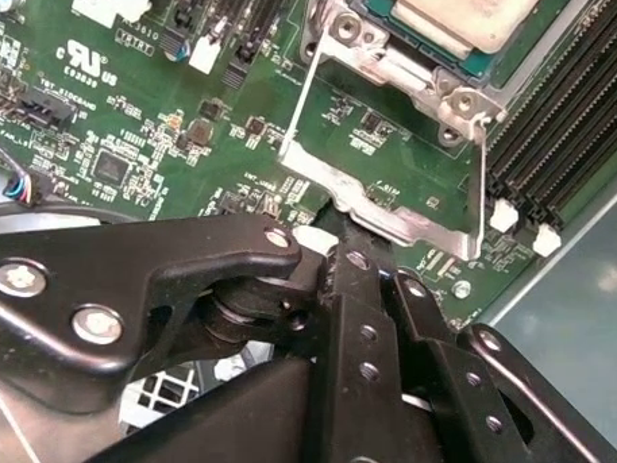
> What is the depth value of point [434, 367]?
0.095 m.
> Need to know if point [255, 84] is further from the camera than the cpu cover near [351, 193].
Yes.
> Which one is more in the foreground, point [519, 440] or the green motherboard near [128, 108]?
Point [519, 440].
> Estimate depth: point [563, 405].
0.106 m.
> In this image, is point [523, 392] over 0.15 m away from the camera?
No.
> distance from camera to point [505, 29]?
0.164 m.
